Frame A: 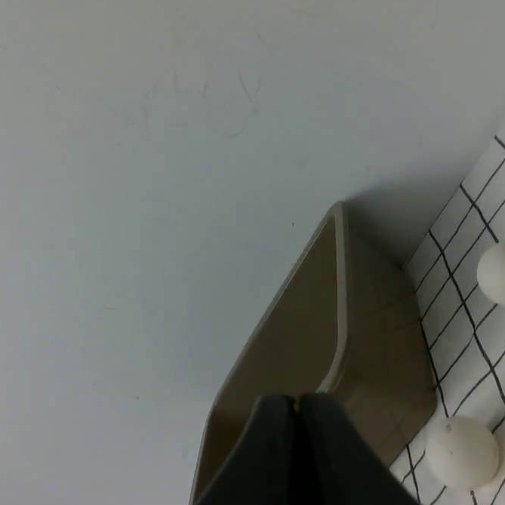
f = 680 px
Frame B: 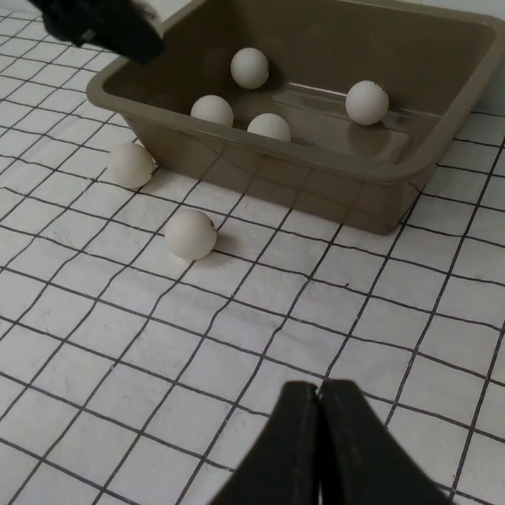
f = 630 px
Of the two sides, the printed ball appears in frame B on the left.
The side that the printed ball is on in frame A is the right.
